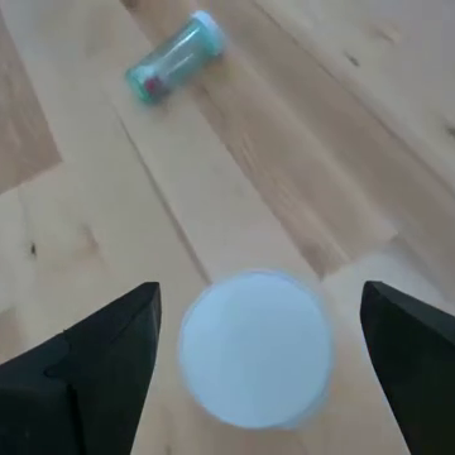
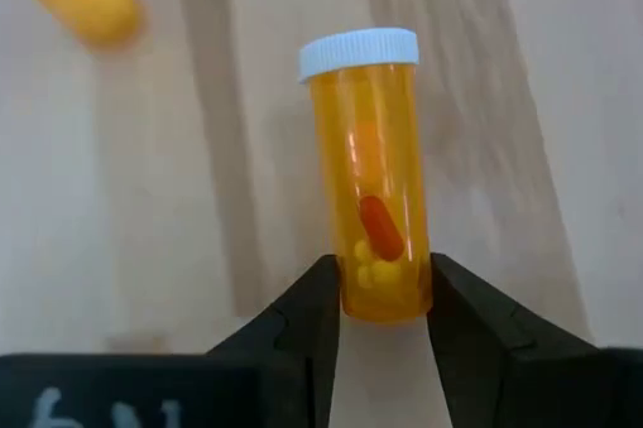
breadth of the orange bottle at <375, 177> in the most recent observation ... 21 millimeters.
